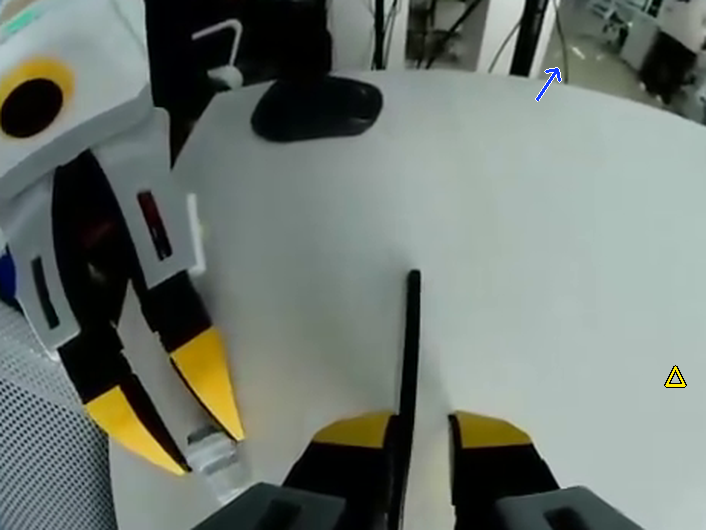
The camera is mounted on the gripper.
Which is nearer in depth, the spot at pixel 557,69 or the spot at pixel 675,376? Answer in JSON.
{"value": "spot at pixel 675,376"}
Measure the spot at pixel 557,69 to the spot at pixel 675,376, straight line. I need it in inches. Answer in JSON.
{"value_in": 106.3}
